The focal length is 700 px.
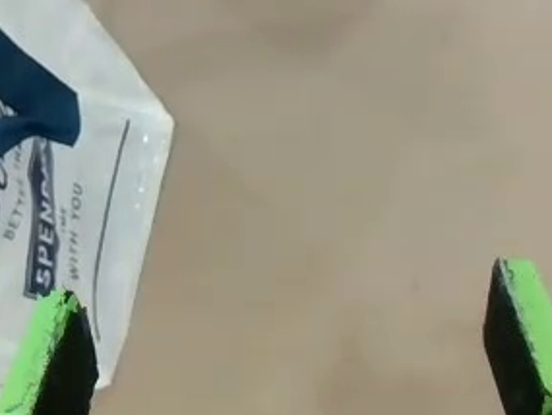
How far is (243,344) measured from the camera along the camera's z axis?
527mm

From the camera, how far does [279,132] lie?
575mm

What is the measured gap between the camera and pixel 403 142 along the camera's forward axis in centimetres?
55.3

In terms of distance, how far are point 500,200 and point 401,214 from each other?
77 millimetres

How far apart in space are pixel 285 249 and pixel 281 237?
1.0 centimetres

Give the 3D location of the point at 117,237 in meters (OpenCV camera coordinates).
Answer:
(-0.121, 0.024, 0.528)

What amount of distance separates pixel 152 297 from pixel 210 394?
0.299 ft

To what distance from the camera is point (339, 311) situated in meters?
0.522

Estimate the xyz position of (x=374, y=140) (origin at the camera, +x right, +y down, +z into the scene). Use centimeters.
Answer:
(7.9, -5.3, 55.8)

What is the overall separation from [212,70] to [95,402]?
296 mm

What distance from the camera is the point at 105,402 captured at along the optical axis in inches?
20.87

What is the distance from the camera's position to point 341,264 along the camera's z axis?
53.3 cm

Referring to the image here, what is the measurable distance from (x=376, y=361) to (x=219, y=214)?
17.1cm

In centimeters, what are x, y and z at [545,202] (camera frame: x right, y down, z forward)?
(20.7, 0.0, 51.5)

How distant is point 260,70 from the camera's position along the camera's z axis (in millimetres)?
595

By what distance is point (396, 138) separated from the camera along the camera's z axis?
55.5cm

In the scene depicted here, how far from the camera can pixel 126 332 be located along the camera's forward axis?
0.545 m

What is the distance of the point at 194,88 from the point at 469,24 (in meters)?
0.244
